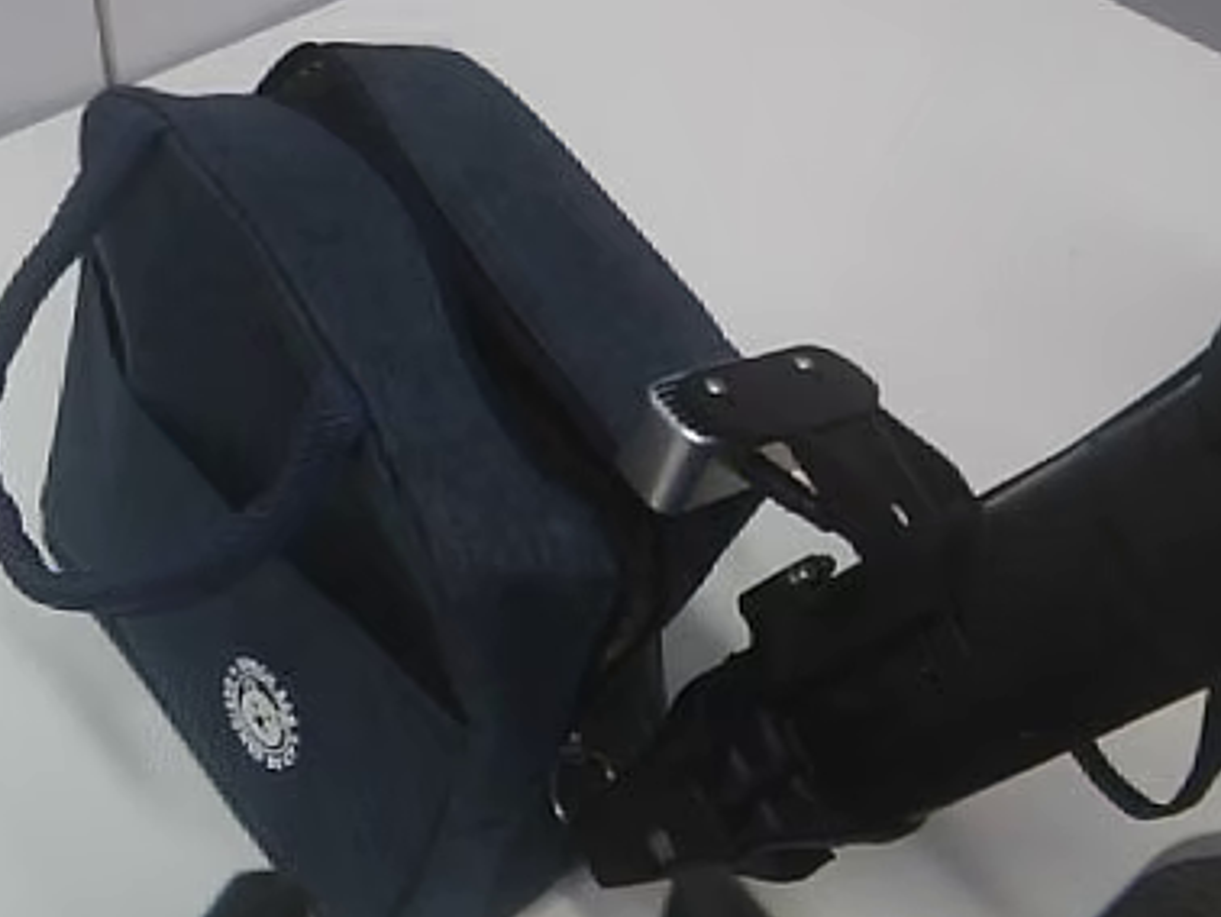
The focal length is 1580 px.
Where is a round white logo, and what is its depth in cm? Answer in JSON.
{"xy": [266, 708], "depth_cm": 43.9}
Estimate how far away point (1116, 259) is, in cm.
70.9
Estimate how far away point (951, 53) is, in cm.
81.3
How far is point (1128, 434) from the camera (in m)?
0.33
